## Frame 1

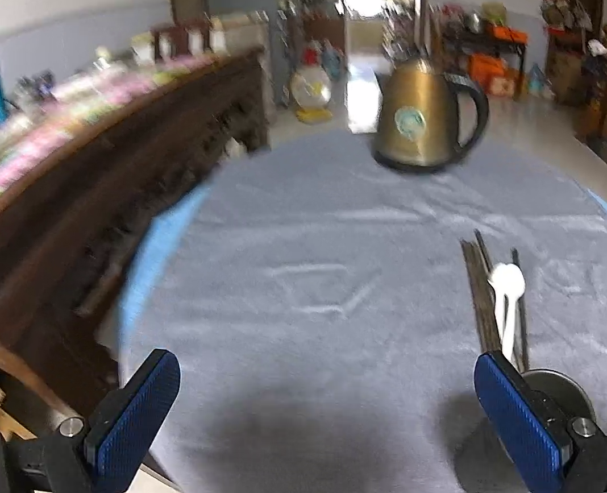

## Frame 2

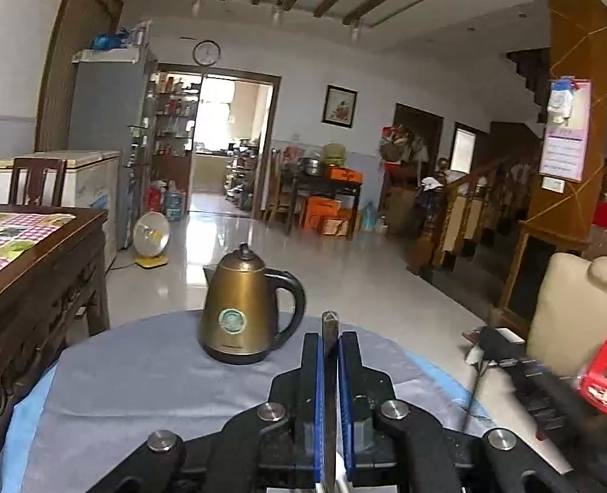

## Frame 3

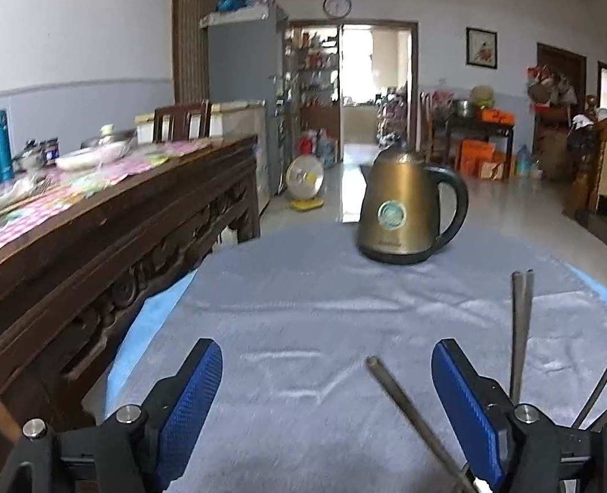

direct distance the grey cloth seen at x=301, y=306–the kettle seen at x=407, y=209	0.264m
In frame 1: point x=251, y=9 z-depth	2.515m
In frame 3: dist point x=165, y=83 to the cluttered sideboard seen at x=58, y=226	2.330m
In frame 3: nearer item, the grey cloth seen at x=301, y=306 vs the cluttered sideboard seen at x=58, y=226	The cluttered sideboard
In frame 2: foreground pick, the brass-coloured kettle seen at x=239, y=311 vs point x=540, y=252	The brass-coloured kettle seen at x=239, y=311
